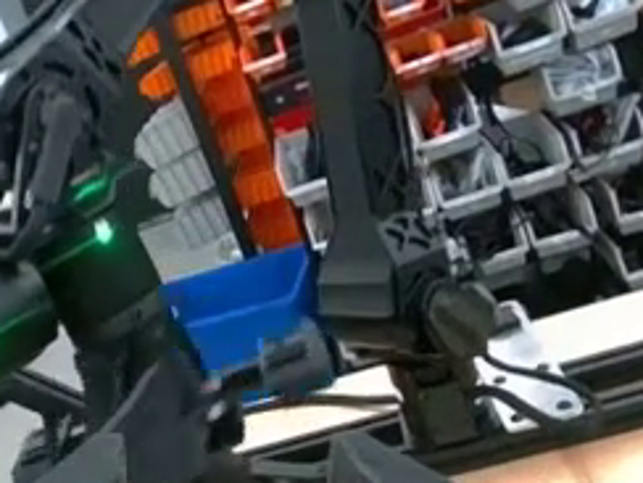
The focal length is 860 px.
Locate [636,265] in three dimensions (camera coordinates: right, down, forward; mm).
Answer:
(773, 70, 2364)

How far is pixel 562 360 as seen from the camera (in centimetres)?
69.2

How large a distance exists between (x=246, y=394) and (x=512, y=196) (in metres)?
1.928

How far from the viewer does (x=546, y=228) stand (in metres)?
2.366

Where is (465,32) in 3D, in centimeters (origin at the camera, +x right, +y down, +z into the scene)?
(33.4, -50.7, 227.5)

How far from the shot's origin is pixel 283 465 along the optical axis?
626mm

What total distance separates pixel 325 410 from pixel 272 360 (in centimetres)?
29.6

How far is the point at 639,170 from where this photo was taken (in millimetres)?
2354

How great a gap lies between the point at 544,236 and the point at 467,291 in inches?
72.19

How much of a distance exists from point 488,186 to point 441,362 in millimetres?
1744

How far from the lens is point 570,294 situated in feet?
7.776

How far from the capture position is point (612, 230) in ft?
7.694

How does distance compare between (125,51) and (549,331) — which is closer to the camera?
(125,51)

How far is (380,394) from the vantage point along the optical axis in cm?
69.3

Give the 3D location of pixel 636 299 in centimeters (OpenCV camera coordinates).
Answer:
(24.8, 5.0, 75.5)

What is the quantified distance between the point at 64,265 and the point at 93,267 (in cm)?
1.4

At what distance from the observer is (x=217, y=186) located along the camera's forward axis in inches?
108.22

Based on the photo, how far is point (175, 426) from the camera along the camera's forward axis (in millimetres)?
393

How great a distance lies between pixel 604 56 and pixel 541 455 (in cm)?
178.1
